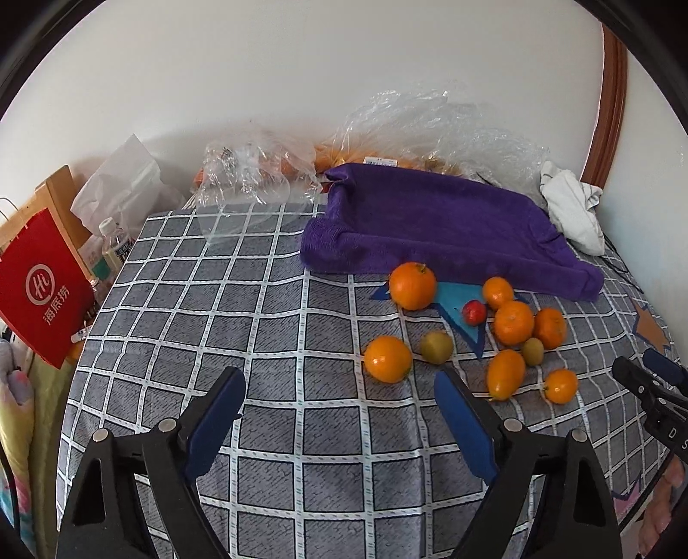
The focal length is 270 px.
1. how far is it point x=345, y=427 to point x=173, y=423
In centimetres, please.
11.8 centimetres
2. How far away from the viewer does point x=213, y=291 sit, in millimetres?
237 millimetres
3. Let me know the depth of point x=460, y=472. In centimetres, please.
13.3 centimetres
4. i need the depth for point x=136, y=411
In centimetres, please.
14.7 centimetres
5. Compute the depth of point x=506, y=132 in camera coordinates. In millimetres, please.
367 millimetres
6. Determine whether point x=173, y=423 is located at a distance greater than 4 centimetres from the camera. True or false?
True
